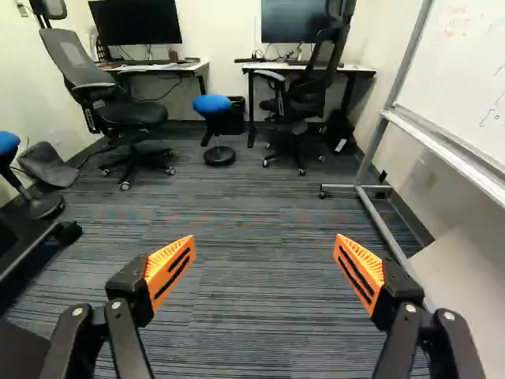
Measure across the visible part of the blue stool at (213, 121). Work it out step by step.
True size ~ 59.5 cm
Edges: (211, 95), (217, 165)
Apparent size = sqrt((217 - 211)**2 + (165 - 95)**2) = 70 px
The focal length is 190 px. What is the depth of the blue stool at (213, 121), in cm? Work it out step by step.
Depth = focal length * true size / apparent size = 190 * 59.5 / 70 = 161.5 cm
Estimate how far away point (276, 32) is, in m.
1.81
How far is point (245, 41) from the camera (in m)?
2.00
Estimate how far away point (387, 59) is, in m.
1.56
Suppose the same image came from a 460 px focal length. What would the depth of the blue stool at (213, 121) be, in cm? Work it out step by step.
Depth = focal length * true size / apparent size = 460 * 59.5 / 70 = 391.0 cm
